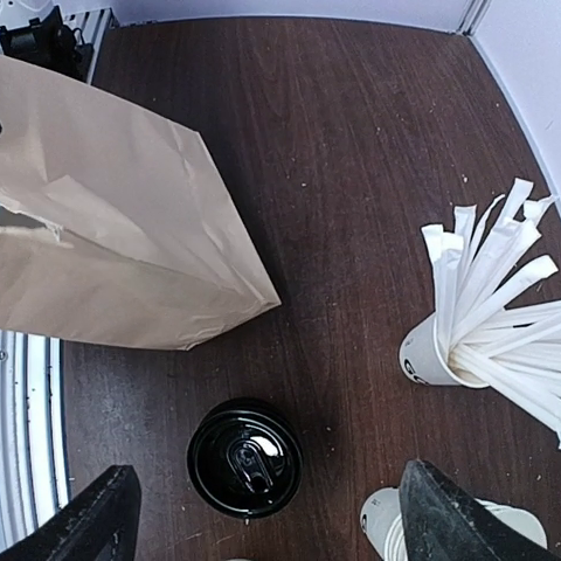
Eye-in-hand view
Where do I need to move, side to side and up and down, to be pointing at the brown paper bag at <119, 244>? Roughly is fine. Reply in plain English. The in-plane displacement between the gripper axis and the brown paper bag at <119, 244> amounts to 9 centimeters left and 2 centimeters up.
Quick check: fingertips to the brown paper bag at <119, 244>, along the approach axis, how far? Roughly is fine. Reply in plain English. Along where the gripper points, the separation between its tips and the brown paper bag at <119, 244> is 14 centimeters.
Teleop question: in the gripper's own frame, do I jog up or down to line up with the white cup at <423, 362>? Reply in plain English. For pointing at the white cup at <423, 362>, the required vertical shift in the end effector's frame is down.
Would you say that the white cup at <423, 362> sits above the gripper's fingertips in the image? Yes.
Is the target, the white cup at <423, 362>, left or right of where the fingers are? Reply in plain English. To line up with the white cup at <423, 362>, the gripper must shift right.
